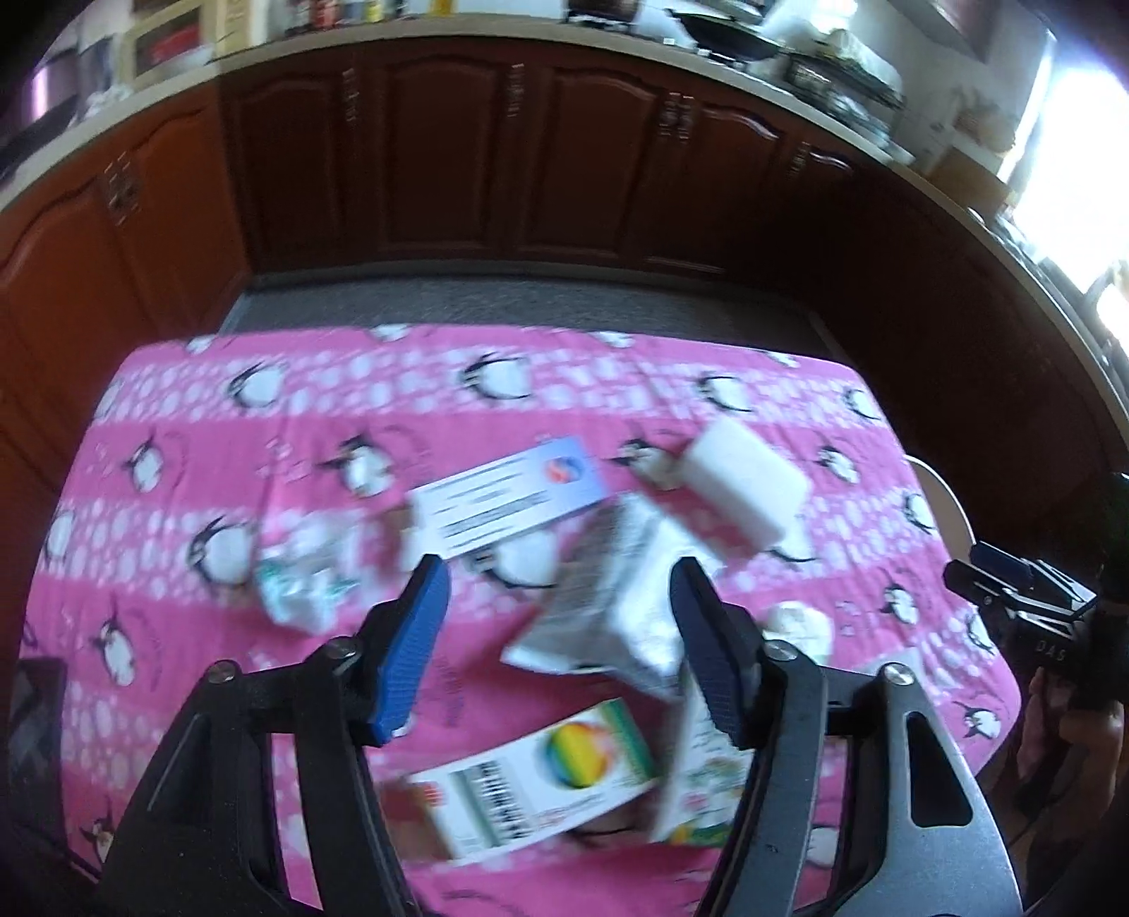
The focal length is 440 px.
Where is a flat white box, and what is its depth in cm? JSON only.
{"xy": [509, 501], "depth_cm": 24.2}
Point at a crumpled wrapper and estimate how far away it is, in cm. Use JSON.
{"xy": [304, 578], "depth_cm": 18.3}
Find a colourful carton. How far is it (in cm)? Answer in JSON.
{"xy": [535, 784], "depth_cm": 15.3}
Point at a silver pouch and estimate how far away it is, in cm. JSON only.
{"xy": [614, 592], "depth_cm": 20.2}
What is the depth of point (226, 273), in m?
0.852
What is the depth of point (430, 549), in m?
0.218
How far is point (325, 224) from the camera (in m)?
0.951
